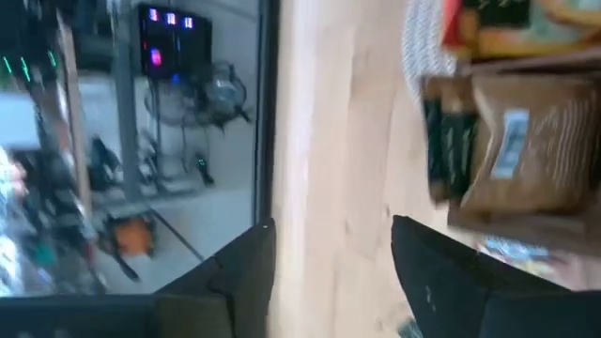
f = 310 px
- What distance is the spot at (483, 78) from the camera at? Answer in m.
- around 0.138 m
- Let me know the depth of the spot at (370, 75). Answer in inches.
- around 10.5 in
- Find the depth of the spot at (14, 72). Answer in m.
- around 2.081 m
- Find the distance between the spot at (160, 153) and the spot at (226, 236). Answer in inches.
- around 36.6 in
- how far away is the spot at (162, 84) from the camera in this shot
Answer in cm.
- around 200.4 cm
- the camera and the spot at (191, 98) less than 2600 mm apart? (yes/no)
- yes
